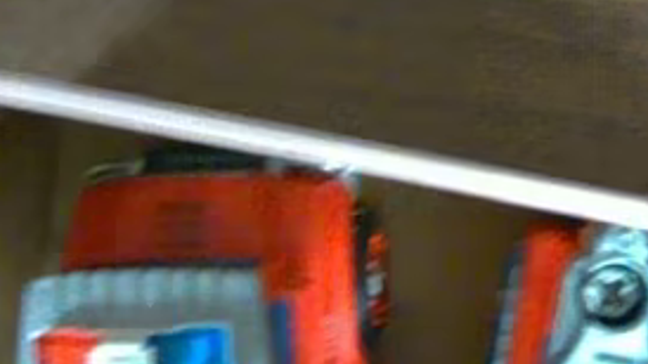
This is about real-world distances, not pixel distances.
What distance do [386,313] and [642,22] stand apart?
92mm

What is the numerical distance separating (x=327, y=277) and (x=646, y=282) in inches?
2.33

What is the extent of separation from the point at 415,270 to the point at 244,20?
7.2 centimetres

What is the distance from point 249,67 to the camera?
19.3 centimetres

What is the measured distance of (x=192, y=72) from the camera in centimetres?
19.6

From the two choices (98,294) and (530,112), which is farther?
(530,112)

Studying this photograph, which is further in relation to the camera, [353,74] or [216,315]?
[353,74]

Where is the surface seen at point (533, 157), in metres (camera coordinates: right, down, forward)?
(0.050, -0.006, 0.180)

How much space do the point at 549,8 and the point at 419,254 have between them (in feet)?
0.217

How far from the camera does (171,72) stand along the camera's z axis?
197 mm

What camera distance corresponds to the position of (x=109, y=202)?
15.3 centimetres

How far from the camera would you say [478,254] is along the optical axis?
7.20 inches

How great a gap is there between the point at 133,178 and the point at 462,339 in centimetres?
8.4

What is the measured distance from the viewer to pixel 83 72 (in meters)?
0.201

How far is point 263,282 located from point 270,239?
0.046 feet

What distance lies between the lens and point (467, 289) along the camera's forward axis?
18.4cm

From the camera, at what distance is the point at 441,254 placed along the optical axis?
185mm

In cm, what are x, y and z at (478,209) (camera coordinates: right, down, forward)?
(3.8, 0.6, 18.3)

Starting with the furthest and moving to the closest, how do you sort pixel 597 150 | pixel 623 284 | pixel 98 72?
pixel 98 72 → pixel 597 150 → pixel 623 284

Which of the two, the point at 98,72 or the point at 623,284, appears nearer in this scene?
the point at 623,284

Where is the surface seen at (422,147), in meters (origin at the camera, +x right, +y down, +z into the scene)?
(0.024, -0.008, 0.186)

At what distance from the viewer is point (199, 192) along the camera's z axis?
0.148m

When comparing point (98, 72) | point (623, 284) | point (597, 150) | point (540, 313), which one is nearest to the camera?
point (623, 284)
